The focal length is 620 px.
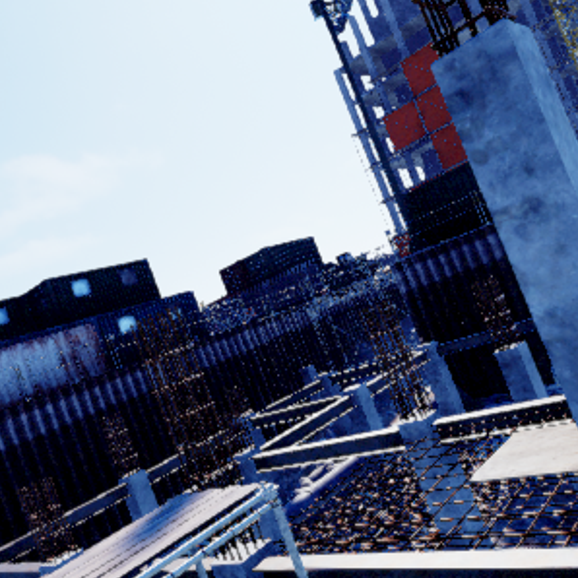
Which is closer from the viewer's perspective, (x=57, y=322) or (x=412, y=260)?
(x=412, y=260)

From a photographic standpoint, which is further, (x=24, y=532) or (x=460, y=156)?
(x=460, y=156)

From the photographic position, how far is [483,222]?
24.2 meters

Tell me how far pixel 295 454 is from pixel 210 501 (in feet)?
26.6

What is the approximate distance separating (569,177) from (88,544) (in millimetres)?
21143

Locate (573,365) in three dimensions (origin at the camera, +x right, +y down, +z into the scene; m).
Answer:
(2.09, 0.57, 4.69)

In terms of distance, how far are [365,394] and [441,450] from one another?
285 inches

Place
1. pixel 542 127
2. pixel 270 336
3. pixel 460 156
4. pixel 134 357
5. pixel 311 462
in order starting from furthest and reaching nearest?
pixel 460 156, pixel 270 336, pixel 134 357, pixel 311 462, pixel 542 127

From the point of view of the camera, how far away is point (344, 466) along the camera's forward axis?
796 inches

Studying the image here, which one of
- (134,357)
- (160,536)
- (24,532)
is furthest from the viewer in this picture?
(134,357)

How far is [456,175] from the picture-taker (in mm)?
24527

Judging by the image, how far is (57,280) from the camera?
2870 cm

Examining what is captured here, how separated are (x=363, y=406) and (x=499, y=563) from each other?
42.2ft

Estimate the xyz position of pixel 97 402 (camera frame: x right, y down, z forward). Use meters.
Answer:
(-7.20, 4.27, 22.87)

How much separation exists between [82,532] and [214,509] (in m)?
17.8

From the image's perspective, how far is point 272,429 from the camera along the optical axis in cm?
2884

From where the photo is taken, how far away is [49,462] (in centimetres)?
2087

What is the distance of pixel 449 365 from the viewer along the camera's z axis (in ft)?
81.0

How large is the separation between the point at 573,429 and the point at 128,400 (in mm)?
18787

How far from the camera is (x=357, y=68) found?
71902 millimetres

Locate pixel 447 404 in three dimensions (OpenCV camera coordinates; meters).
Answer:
(5.55, 4.12, 22.27)

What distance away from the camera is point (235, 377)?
1111 inches

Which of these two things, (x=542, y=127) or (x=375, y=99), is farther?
(x=375, y=99)
